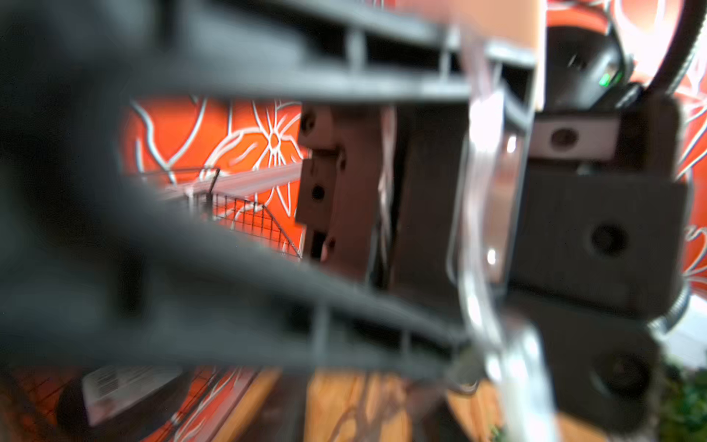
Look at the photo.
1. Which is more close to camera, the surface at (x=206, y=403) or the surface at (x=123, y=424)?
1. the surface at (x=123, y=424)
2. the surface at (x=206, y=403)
1. the surface at (x=123, y=424)
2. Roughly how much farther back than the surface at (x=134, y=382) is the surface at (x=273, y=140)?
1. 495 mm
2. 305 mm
2. 305 mm
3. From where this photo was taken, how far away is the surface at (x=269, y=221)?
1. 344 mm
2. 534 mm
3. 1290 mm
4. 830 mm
2. 534 mm
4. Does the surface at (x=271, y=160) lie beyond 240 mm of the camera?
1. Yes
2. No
1. Yes
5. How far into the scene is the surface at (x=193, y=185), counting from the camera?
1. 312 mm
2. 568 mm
1. 312 mm
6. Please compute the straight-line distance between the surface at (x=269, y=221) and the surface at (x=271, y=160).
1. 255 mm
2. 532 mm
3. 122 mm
3. 122 mm
